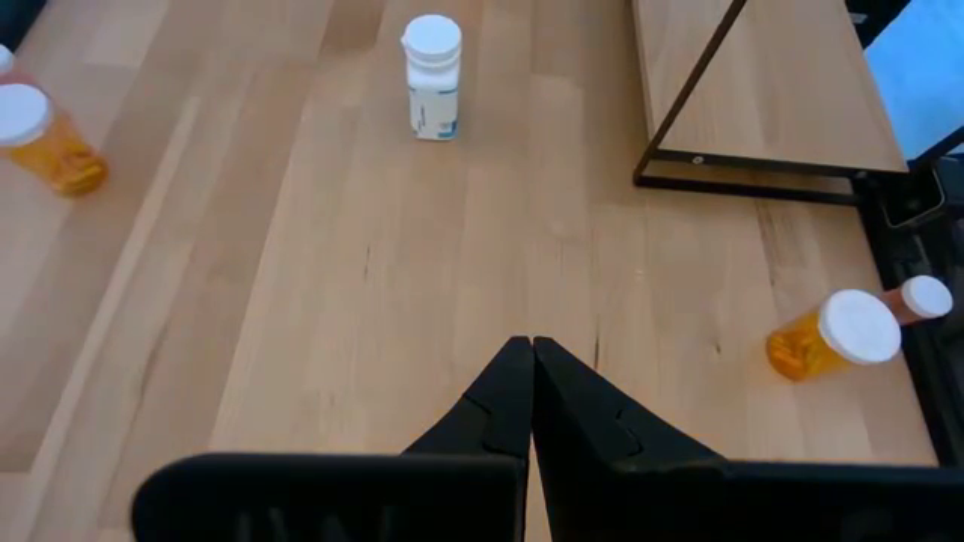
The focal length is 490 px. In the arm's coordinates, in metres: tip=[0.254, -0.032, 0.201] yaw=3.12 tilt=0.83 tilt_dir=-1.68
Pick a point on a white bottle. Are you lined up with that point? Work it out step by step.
White bottle: pixel (433, 35)
Spot straight below the gripper: (470, 467)
Error right in the picture ≈ -0.037 m
Error up in the picture ≈ 0.266 m
Picture right, in the arm's axes = (cos(yaw), sin(yaw)) = (cos(3.12), sin(3.12)) = (-1.000, 0.022)
Picture up, in the arm's axes = (-sin(yaw), cos(yaw)) = (-0.022, -1.000)
Move = error right × picture right + error up × picture up = -0.037 × (-1.000, 0.022) + 0.266 × (-0.022, -1.000) = (0.031, -0.267) m
New position = tip + move = (0.254, -0.032) + (0.031, -0.267) = (0.285, -0.299) m
Length of the move = √(0.031² + (-0.267)²) = 0.269 m
Lined up (within 0.02 m)? 0.269 ≥ 0.02, so no
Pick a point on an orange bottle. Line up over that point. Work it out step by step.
Orange bottle: pixel (41, 142)
Spot straight below the gripper: (470, 467)
Error right in the picture ≈ -0.279 m
Error up in the picture ≈ 0.183 m
Picture right, in the arm's axes = (cos(yaw), sin(yaw)) = (cos(3.12), sin(3.12)) = (-1.000, 0.022)
Picture up, in the arm's axes = (-sin(yaw), cos(yaw)) = (-0.022, -1.000)
Move = error right × picture right + error up × picture up = -0.279 × (-1.000, 0.022) + 0.183 × (-0.022, -1.000) = (0.275, -0.189) m
New position = tip + move = (0.254, -0.032) + (0.275, -0.189) = (0.529, -0.221) m
Length of the move = √(0.275² + (-0.189)²) = 0.334 m
Already lined up (within 0.02 m)? 0.334 ≥ 0.02, so no
